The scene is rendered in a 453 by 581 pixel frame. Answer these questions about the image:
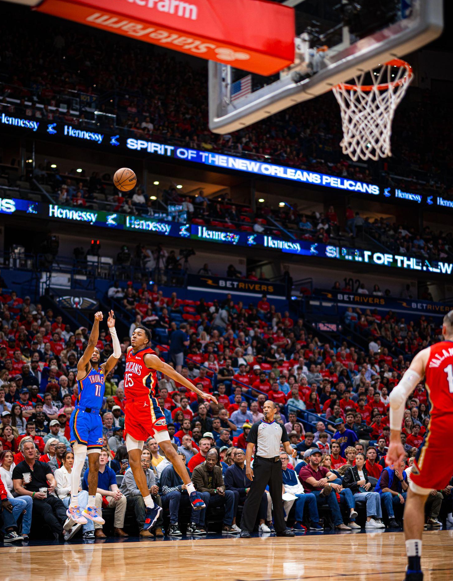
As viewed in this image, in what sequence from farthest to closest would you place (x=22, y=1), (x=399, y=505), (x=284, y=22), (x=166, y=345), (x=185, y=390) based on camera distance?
(x=166, y=345)
(x=185, y=390)
(x=399, y=505)
(x=284, y=22)
(x=22, y=1)

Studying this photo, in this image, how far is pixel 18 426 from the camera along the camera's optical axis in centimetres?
1211

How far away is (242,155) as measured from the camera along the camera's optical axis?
27.5 meters

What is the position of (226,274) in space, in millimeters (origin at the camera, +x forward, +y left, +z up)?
(29652, 6, 680)

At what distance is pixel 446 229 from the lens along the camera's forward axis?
37.5 m

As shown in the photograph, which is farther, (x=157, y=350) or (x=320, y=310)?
(x=320, y=310)

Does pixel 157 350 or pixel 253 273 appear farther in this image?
pixel 253 273

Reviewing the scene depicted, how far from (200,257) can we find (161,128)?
5616 mm

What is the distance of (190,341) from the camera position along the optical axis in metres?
19.8

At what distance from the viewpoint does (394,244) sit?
3039 centimetres

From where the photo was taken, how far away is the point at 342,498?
40.2 ft

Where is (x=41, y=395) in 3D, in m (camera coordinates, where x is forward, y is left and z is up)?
(14.24, 3.68, -2.08)

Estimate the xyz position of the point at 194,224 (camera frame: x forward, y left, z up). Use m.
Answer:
(25.49, 1.15, 2.35)

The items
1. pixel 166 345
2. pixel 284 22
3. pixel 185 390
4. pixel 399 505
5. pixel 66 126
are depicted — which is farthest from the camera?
pixel 66 126

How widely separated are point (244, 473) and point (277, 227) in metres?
17.4

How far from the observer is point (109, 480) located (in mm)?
10479

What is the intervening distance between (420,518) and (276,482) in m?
5.49

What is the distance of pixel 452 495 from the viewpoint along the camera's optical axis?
13326mm

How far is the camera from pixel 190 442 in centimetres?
1192

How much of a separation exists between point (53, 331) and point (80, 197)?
6.81 meters

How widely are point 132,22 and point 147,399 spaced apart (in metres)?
4.34

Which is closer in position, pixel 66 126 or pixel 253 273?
pixel 66 126

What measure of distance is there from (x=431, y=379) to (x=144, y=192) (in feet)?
70.8
